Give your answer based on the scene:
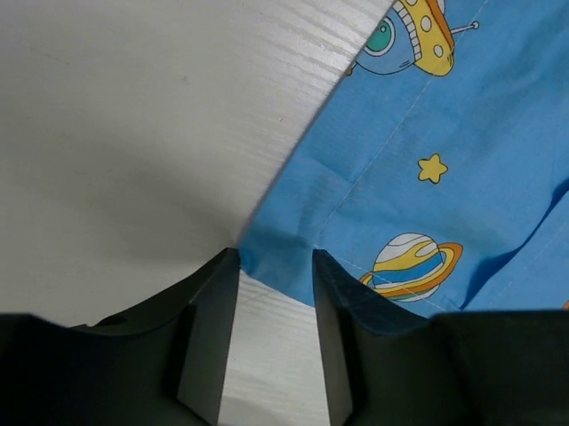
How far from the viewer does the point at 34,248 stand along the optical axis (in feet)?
0.44

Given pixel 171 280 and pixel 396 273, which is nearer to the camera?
pixel 171 280

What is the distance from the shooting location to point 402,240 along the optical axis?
0.17 meters

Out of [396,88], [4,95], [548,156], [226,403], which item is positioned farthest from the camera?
[226,403]

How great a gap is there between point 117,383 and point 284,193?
0.10m

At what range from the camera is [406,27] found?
130 millimetres

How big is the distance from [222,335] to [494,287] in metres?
0.16

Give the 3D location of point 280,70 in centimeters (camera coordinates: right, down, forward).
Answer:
(-0.2, -5.4, 12.7)

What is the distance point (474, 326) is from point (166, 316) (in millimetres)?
64

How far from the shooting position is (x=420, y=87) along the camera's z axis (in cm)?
14.0

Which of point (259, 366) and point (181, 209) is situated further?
point (259, 366)

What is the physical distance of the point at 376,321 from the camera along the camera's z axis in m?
0.07

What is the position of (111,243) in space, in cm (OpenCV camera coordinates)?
(-7.1, 1.0, 14.0)

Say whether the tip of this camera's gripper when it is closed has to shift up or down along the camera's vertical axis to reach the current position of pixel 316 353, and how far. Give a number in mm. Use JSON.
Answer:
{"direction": "down", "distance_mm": 56}

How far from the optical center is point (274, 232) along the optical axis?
15.2 cm

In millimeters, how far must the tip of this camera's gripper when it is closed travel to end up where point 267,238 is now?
8

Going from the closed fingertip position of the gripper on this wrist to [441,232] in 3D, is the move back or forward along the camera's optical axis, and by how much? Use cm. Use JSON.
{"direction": "forward", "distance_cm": 2.0}

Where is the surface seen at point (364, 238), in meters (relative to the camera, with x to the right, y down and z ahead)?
(0.036, 0.010, 0.162)

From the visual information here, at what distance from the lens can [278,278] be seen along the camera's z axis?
0.531 feet

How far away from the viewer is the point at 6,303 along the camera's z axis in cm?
14.1

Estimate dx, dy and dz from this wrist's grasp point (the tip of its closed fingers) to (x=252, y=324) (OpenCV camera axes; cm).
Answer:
(-1.1, 3.6, 2.0)

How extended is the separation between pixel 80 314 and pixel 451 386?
0.16 metres

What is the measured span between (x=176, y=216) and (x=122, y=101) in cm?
4.7

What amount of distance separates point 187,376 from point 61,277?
0.323 feet

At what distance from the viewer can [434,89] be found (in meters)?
0.14

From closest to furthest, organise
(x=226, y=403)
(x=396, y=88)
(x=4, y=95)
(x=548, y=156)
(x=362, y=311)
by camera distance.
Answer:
1. (x=362, y=311)
2. (x=4, y=95)
3. (x=396, y=88)
4. (x=548, y=156)
5. (x=226, y=403)
